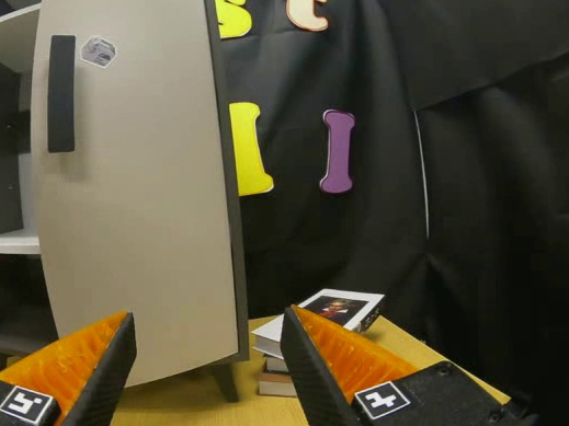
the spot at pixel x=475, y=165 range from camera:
82 centimeters
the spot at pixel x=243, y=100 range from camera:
88 centimeters
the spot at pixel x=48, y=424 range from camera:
5 centimeters
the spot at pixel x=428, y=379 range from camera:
8 centimeters
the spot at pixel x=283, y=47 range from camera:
90 centimeters
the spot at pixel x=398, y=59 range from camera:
99 centimeters
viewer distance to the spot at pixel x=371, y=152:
101 centimeters
